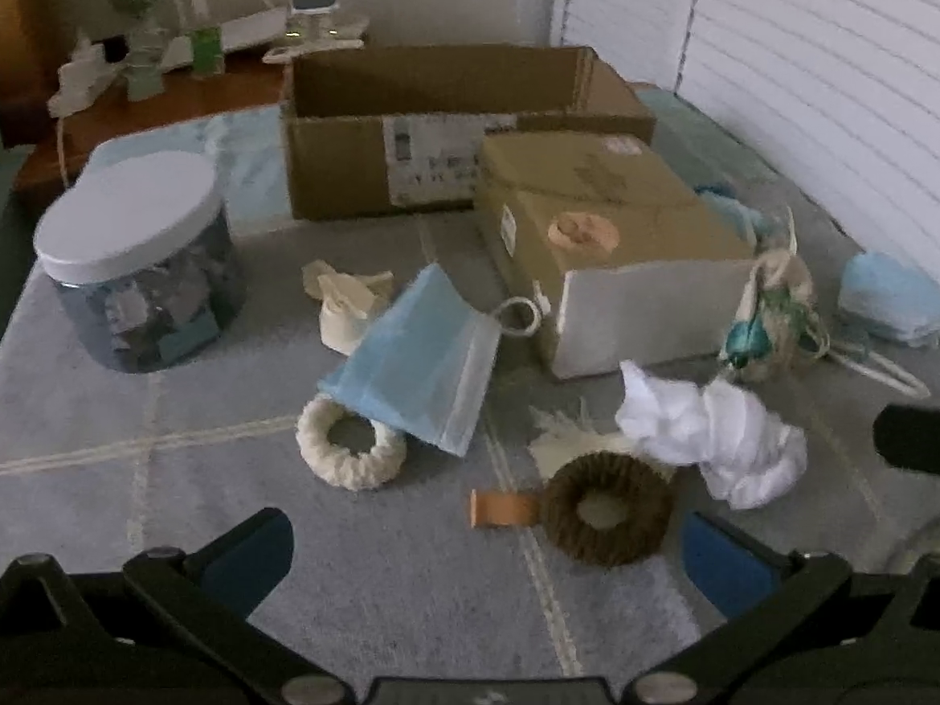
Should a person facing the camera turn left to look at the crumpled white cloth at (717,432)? yes
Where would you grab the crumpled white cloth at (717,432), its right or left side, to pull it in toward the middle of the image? left
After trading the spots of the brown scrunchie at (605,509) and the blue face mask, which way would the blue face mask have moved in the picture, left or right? right
